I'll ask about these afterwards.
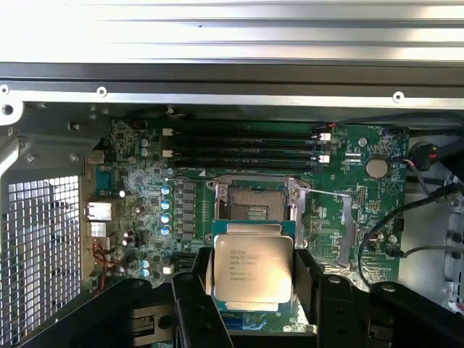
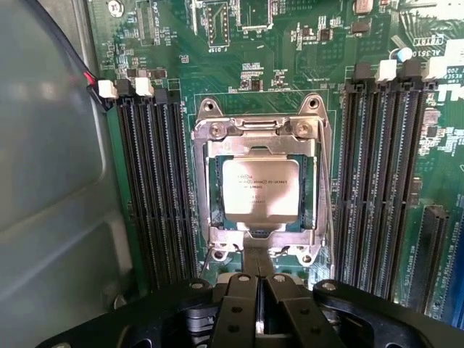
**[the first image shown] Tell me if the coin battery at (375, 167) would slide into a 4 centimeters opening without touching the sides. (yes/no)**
yes

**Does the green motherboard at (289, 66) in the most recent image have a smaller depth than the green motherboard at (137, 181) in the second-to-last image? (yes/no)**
yes

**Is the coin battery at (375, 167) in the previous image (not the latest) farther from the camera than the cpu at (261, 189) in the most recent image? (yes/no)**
yes

